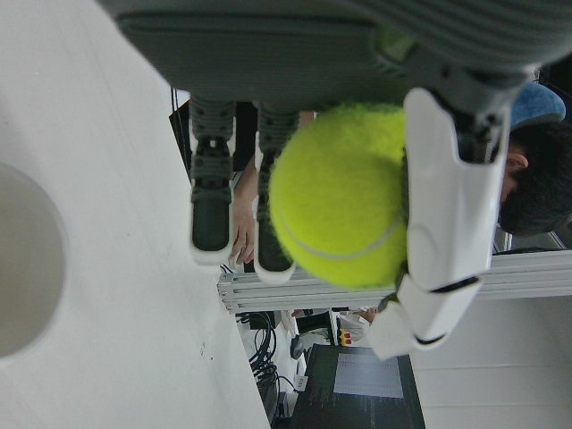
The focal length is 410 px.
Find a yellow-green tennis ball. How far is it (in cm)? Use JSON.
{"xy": [336, 205], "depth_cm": 10.9}
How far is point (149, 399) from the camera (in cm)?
47.4
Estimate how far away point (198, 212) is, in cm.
17.7
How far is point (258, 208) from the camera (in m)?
0.18
